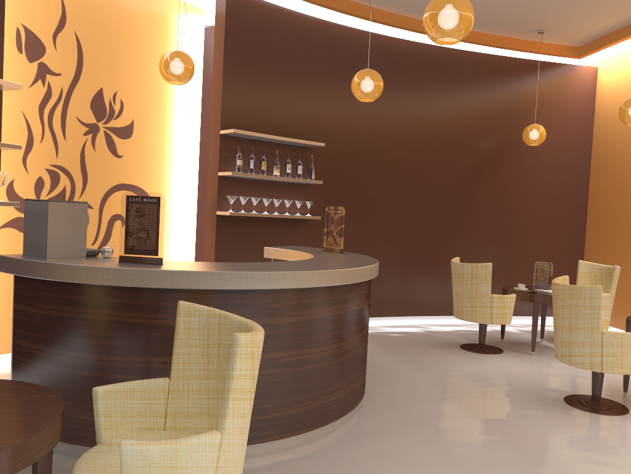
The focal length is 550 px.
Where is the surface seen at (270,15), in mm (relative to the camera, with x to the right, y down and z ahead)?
(-515, -2518, 6212)

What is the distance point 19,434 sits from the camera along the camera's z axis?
1.77 meters

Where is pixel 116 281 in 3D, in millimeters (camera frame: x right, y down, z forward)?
(-1060, 235, 2915)

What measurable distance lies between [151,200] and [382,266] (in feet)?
15.1

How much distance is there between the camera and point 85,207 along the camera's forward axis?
3.33m

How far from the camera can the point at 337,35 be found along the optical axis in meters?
6.77

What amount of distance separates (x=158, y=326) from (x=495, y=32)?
6365 mm

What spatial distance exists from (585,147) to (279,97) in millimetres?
4723

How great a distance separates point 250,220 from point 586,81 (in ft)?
17.9

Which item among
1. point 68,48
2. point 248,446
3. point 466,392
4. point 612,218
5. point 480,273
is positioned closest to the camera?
point 248,446

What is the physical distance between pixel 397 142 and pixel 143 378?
516cm

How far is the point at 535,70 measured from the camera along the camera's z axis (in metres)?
7.84

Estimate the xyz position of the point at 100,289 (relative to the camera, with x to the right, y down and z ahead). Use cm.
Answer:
(-117, 28, 298)

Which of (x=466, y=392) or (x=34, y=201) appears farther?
(x=466, y=392)

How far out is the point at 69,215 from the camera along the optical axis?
325cm

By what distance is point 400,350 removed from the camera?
595 centimetres

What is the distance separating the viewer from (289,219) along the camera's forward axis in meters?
6.56

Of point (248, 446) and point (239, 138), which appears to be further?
point (239, 138)

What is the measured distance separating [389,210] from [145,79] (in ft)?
11.2

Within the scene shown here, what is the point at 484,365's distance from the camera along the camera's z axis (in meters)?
5.54

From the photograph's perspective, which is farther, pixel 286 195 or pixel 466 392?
pixel 286 195

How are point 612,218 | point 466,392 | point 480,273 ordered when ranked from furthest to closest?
point 612,218 → point 480,273 → point 466,392

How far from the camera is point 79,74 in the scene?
213 inches
